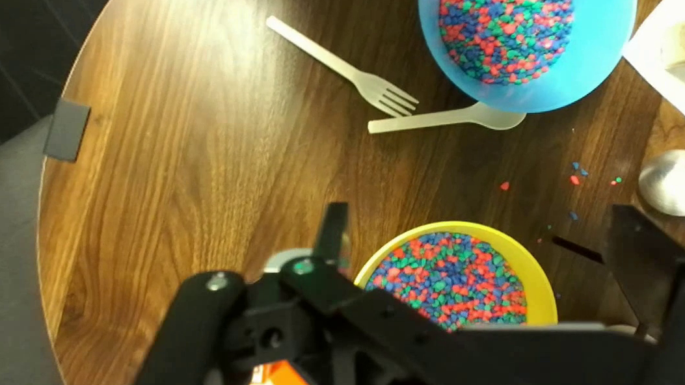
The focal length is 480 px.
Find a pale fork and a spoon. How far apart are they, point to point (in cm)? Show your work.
Pale fork: pixel (379, 92), depth ≈ 43.1 cm
Spoon: pixel (497, 119), depth ≈ 43.9 cm
Gap across the image ≈ 11.1 cm
Depth gap = 43.9 - 43.1 = 0.8 cm
Distance = √(gap across the image² + depth gap²) = √(11.1² + 0.8²) = 11.1 cm
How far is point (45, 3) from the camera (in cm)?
136.3
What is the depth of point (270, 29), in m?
0.421
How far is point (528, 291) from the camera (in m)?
0.414
